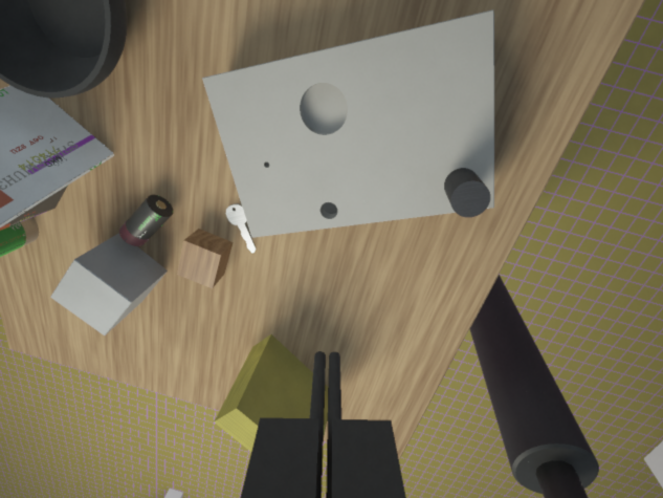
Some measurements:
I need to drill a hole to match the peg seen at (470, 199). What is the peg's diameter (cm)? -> 2.4 centimeters
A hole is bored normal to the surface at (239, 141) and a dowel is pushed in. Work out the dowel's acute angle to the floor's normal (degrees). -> 0 deg
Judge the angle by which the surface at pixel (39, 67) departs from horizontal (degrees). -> 57 deg
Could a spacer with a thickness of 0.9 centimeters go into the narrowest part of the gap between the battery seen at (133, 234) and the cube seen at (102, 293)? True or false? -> True
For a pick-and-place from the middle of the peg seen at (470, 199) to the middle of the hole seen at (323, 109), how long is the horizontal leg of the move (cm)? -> 11.1 centimeters
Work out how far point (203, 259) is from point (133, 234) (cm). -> 7.1 centimeters
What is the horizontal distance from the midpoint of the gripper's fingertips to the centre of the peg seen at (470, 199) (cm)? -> 7.1 centimeters
